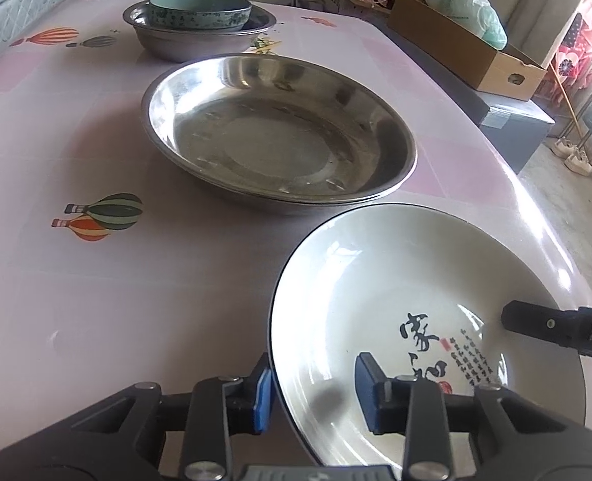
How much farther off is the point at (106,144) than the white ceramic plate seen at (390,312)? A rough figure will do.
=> Roughly 2 inches
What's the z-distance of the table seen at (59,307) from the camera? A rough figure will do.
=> Roughly 6 inches
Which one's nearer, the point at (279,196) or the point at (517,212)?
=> The point at (279,196)
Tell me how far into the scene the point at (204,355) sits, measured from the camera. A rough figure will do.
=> Roughly 7 inches
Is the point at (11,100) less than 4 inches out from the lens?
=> No
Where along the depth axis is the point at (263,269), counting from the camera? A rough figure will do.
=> Roughly 8 inches
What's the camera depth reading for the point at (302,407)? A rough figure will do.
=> Roughly 5 inches
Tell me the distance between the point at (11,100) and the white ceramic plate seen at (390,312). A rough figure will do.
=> Roughly 14 inches
